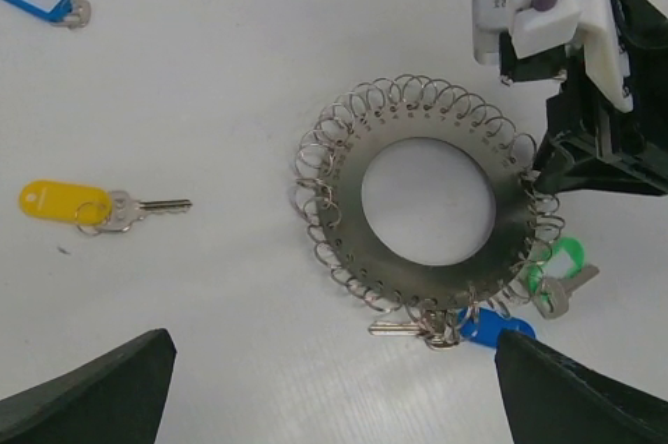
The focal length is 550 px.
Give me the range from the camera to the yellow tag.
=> About 297 mm.
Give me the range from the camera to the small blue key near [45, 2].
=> About 329 mm.
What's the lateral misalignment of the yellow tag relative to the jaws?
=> 143 mm left.
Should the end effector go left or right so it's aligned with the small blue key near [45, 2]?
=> Left.
